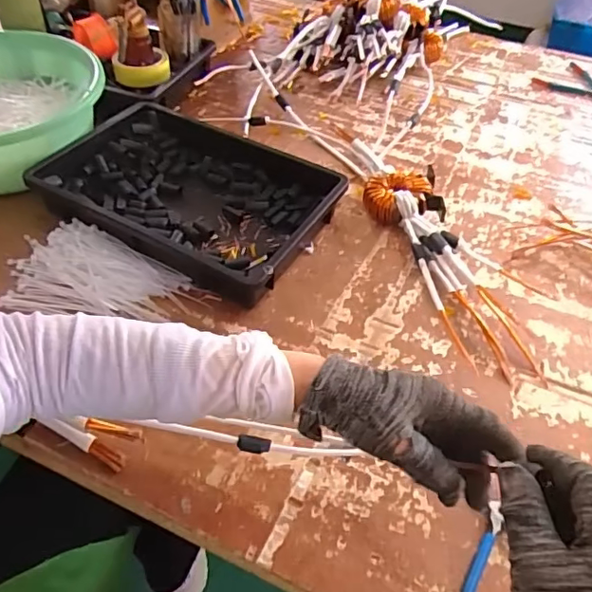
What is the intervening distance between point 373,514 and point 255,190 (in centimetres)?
46.6

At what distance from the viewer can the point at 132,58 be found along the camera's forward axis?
0.902 meters

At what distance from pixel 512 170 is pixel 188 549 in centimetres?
80.8

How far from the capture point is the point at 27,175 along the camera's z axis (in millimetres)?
689

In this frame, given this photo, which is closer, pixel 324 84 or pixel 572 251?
pixel 572 251

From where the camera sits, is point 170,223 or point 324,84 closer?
point 170,223

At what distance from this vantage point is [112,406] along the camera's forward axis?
0.378 m

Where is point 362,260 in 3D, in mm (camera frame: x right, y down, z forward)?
(89, -47, 714)

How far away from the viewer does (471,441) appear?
0.368 metres

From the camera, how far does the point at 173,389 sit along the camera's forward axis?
0.371m

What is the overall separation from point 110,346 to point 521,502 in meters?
0.274

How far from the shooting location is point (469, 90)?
1045 millimetres

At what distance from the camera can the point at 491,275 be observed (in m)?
0.701

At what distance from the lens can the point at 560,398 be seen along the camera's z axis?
584mm

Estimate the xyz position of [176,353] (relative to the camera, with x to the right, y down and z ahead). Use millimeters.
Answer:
(-81, 39, 368)

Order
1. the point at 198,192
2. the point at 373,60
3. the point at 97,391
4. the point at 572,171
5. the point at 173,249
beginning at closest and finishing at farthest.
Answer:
the point at 97,391 → the point at 173,249 → the point at 198,192 → the point at 572,171 → the point at 373,60

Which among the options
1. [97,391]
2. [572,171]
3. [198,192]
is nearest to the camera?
[97,391]

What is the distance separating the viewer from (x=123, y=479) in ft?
1.616

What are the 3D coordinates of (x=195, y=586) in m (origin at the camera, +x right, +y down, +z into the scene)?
(-0.173, 0.503, 0.931)

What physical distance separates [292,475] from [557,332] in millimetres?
363

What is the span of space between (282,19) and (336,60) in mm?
296

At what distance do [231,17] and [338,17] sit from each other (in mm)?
233

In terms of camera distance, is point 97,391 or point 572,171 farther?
point 572,171
